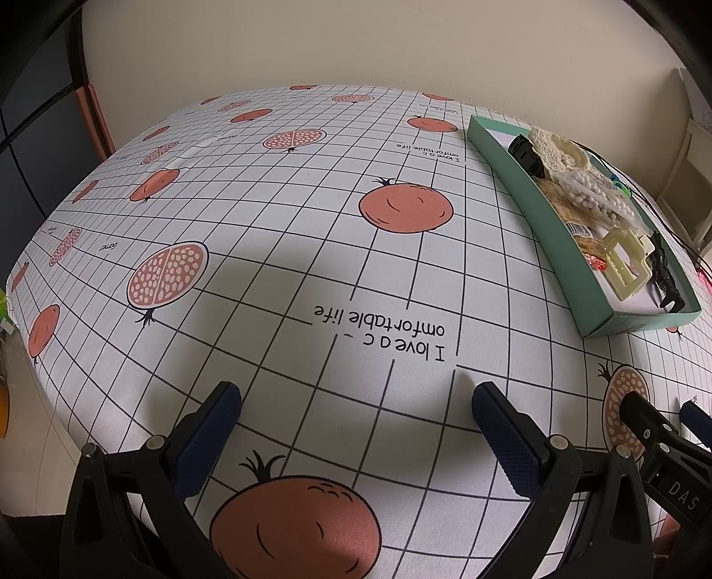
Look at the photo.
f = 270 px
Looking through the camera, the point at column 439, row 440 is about 102 mm away.
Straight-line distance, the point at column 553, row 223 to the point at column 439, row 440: 160 mm.
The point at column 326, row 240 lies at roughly 167 mm from the camera.
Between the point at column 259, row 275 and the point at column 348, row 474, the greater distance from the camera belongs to the point at column 259, row 275.
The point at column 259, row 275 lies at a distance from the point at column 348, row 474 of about 115 mm.
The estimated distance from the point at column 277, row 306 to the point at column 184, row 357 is 59 mm.
